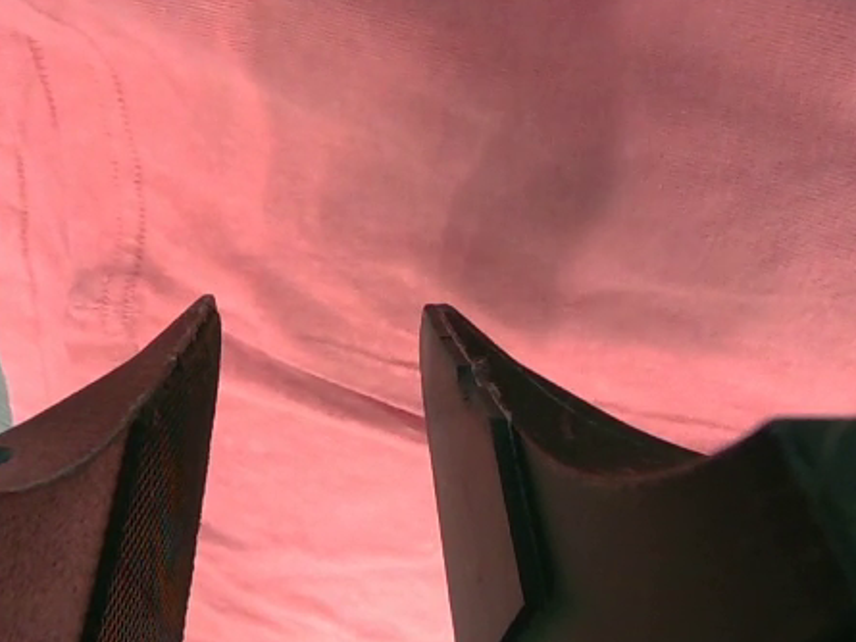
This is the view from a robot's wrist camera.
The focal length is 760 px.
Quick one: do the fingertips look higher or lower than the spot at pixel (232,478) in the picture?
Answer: Higher.
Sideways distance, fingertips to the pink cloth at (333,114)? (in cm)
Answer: 0.2 cm to the right.
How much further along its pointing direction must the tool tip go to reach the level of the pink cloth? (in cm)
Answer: 3.1 cm.
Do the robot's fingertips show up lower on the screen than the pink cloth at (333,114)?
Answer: Yes.
